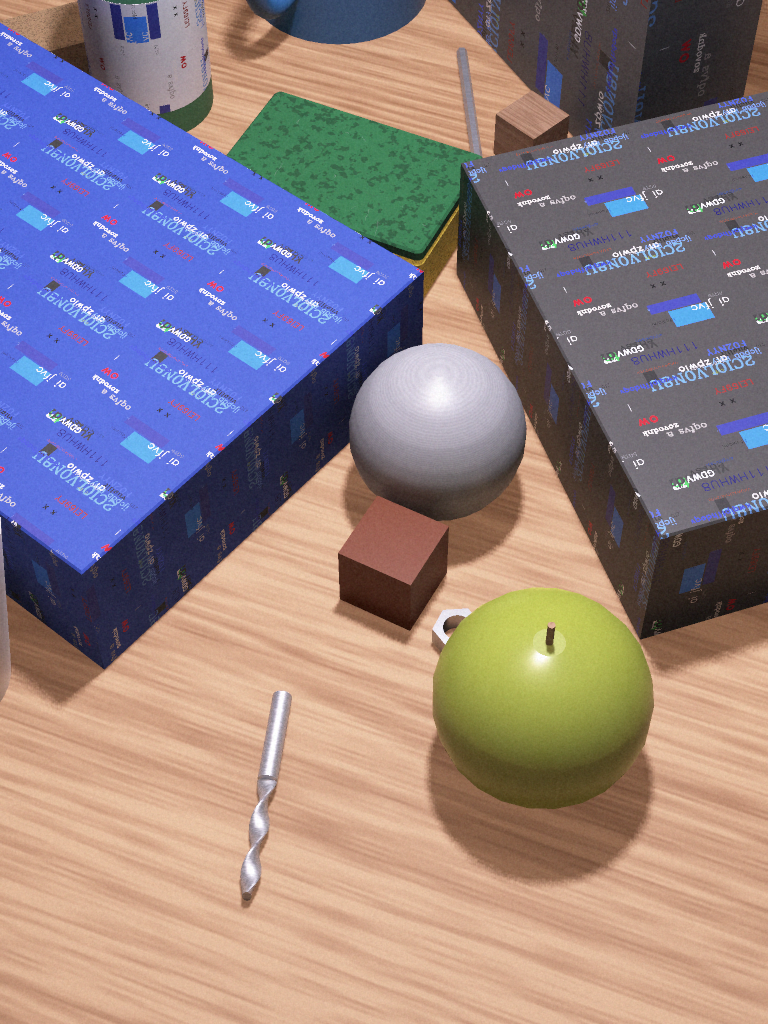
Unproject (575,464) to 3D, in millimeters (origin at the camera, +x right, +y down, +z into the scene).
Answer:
(72, -18, 680)

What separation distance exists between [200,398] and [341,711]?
123 mm

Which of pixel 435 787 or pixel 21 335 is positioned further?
pixel 21 335

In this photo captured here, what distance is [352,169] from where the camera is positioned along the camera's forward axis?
0.767m

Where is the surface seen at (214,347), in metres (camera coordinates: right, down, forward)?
(-0.063, -0.061, 0.665)

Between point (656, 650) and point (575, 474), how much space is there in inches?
2.93

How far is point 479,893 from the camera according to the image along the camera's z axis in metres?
0.601

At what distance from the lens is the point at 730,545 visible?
2.063 feet

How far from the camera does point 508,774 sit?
1.904 ft

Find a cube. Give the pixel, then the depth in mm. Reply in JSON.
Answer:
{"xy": [529, 124], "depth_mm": 796}

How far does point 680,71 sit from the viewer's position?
761 millimetres

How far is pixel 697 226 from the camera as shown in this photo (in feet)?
2.294

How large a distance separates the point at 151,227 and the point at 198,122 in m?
0.144

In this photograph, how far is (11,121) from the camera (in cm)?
74.0

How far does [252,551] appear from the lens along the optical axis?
27.00 inches

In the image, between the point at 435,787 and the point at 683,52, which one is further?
the point at 683,52

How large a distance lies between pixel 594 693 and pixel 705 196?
23.4cm

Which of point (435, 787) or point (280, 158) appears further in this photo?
point (280, 158)
